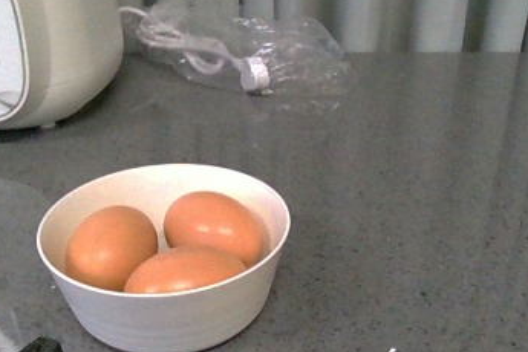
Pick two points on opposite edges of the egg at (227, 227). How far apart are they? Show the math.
Physical size ≈ 5.1 cm
Edge pixels: (167, 212), (265, 237)
Size in pixels = √((265 − 167)² + (237 − 212)²) = 101 px
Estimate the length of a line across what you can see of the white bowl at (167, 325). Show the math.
Physical size ≈ 10.3 cm
Edge pixels: (43, 260), (277, 260)
Size in pixels = 277 − 43 = 234 px
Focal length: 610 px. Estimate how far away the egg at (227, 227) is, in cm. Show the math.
Depth = focal length × physical size ÷ size in pixels = 610 × 5.1 ÷ 101 = 30.8 cm
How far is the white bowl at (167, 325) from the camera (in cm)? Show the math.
Depth = focal length × physical size ÷ size in pixels = 610 × 10.3 ÷ 234 = 26.9 cm
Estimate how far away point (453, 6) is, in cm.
68.1
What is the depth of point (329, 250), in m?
0.34
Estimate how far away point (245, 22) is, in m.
0.59
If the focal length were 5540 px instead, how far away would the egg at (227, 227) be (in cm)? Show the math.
Depth = focal length × physical size ÷ size in pixels = 5540 × 5.1 ÷ 101 = 279.7 cm
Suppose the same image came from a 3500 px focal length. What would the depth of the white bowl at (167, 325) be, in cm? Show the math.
Depth = focal length × physical size ÷ size in pixels = 3500 × 10.3 ÷ 234 = 154.1 cm
